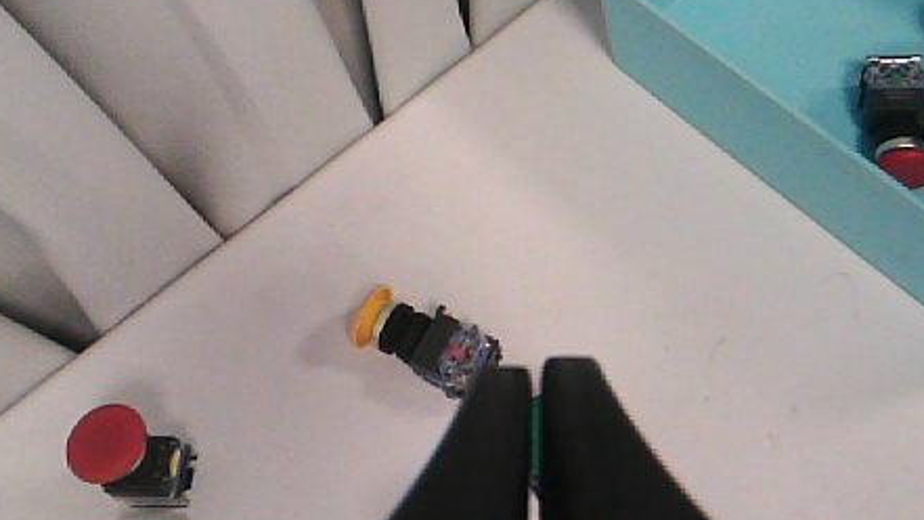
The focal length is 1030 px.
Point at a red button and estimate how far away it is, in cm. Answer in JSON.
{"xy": [107, 443], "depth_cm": 49.6}
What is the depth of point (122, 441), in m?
0.496
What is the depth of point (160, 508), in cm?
55.2
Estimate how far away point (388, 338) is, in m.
0.561
